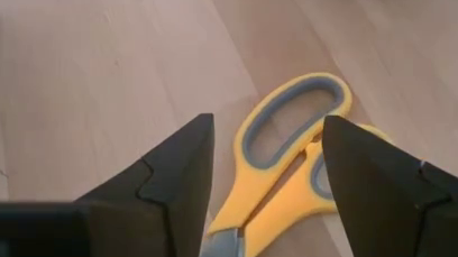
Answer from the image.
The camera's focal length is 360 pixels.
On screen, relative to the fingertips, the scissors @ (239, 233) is lower.
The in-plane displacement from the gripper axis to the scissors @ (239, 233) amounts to 1 centimeter left and 6 centimeters down.
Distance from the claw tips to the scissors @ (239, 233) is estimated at 7 centimeters.
